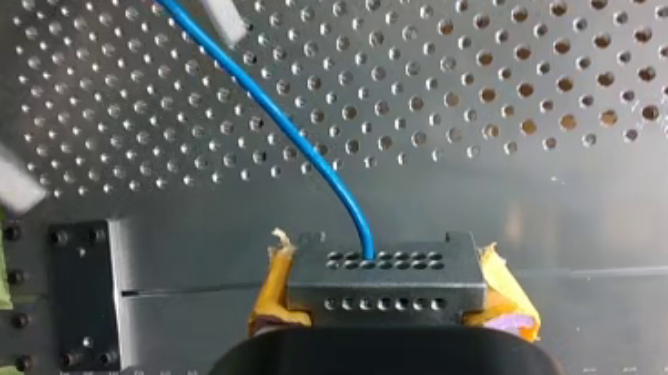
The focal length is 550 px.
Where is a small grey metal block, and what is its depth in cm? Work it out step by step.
Location: (412, 288)
Edges: (290, 279), (483, 279)
Size in pixels = 483 - 290 = 193 px
Real size ≈ 3.9 cm
Distance = focal length * real size / size in pixels = 550 * 3.9 / 193 = 11.1 cm
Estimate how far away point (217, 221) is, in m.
0.346
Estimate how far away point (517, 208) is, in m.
0.301
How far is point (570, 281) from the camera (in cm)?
29.5
